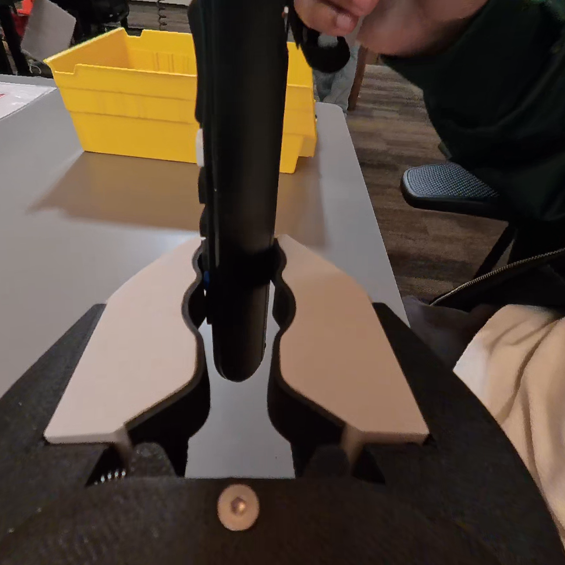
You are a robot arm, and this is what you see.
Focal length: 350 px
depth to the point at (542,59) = 23 centimetres
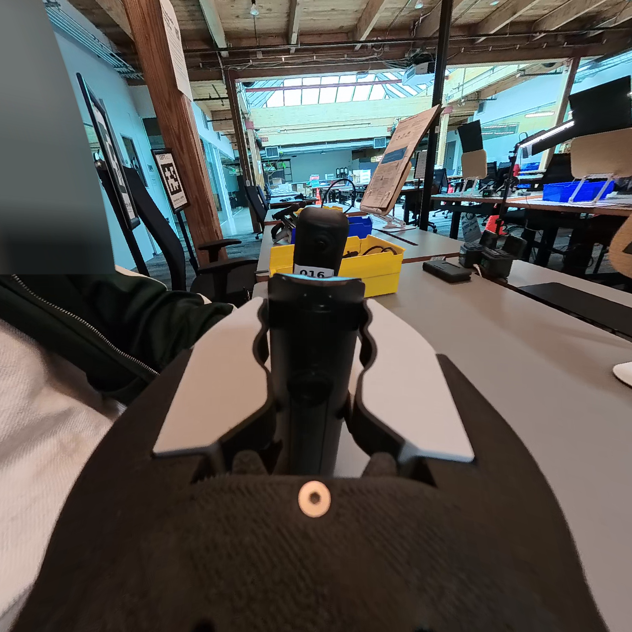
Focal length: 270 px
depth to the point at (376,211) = 123 centimetres
